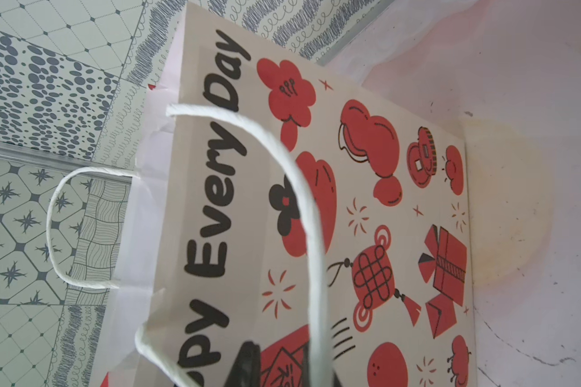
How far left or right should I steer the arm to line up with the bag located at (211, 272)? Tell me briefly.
Approximately 1.1 inches left.

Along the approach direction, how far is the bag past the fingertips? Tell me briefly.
1.4 inches.

